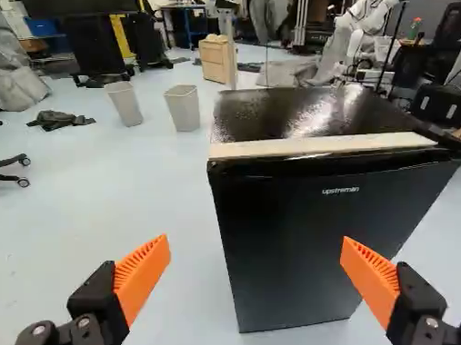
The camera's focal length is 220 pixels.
- I'd like to know the width of the black fridge.
- 46.3 cm
- How long is the black fridge in actual size?
- 84.2 cm
